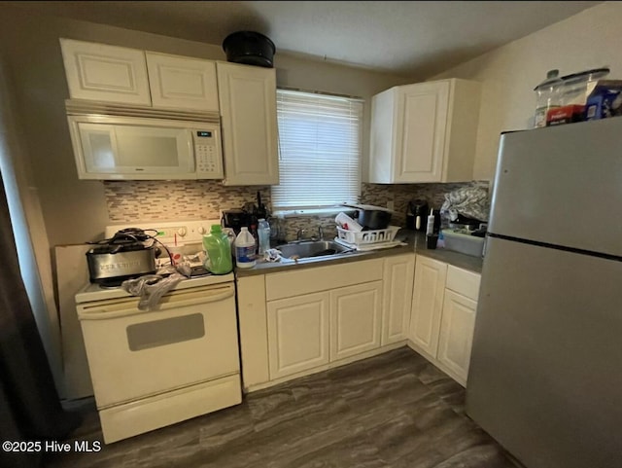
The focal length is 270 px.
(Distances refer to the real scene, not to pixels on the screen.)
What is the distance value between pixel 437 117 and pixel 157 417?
2.54m

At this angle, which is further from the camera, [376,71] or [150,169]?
[376,71]

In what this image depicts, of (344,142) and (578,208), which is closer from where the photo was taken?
(578,208)

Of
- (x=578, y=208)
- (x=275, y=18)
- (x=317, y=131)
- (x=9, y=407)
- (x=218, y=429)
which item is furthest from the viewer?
(x=317, y=131)

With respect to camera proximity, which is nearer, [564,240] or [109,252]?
[564,240]

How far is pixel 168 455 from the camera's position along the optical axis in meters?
1.37

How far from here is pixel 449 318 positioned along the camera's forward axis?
1.76 meters

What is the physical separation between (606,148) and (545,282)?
0.52 m

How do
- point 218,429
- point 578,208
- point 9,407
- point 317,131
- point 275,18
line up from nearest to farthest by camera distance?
point 275,18, point 578,208, point 9,407, point 218,429, point 317,131

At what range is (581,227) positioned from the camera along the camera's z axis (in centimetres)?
99

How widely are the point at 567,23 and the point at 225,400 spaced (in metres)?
2.86

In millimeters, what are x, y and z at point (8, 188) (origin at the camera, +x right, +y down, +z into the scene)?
(-1456, -220, 1317)

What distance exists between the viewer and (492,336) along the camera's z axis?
4.38 ft

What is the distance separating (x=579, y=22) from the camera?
1.45 m

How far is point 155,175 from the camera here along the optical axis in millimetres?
1496

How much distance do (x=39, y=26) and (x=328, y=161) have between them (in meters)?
1.85

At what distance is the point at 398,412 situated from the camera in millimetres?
1604

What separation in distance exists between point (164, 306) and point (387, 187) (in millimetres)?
2029

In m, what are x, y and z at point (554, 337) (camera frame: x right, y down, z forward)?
(0.98, 0.41, 1.10)

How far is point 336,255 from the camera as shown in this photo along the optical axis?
1814 millimetres

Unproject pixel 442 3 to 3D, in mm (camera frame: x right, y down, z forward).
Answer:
(216, -378, 450)

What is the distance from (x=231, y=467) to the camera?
1.31m

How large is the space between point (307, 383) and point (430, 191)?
1901 mm
